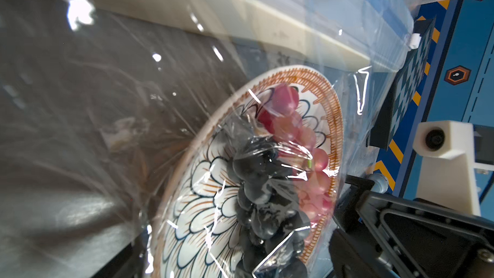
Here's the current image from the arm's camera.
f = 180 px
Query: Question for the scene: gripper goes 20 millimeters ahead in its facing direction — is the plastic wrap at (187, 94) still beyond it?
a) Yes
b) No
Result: a
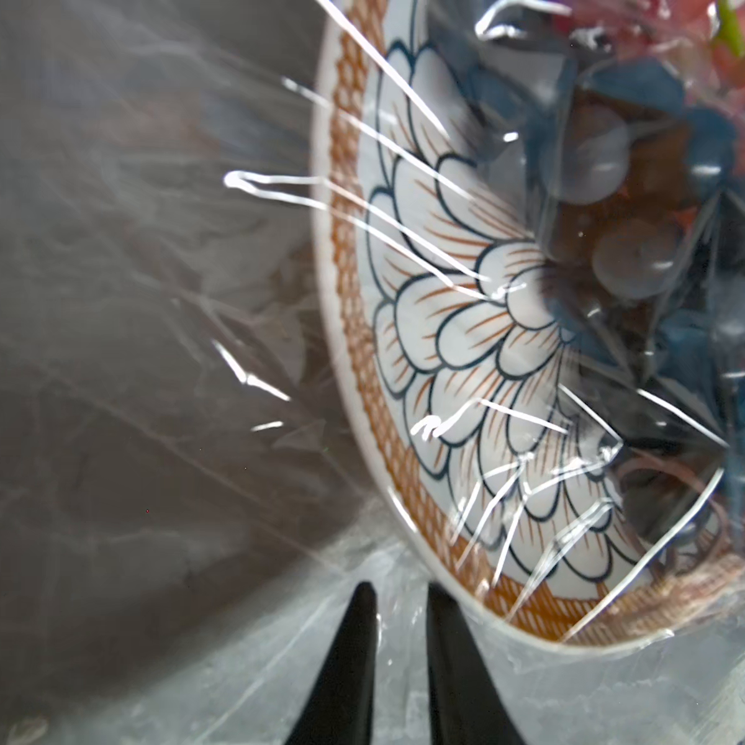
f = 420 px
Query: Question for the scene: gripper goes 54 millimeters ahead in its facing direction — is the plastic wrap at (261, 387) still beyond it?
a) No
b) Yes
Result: a
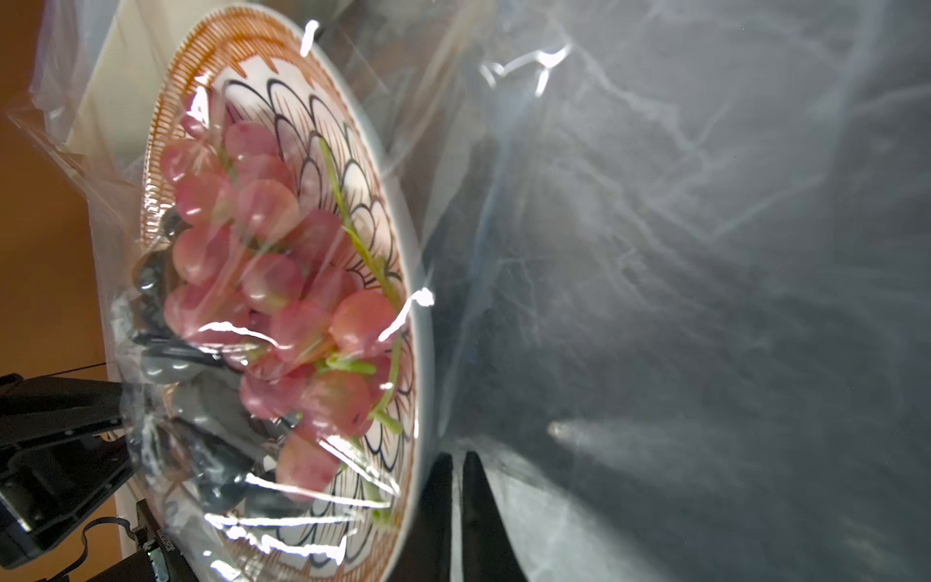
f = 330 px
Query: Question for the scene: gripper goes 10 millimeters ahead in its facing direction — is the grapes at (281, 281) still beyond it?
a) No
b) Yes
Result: b
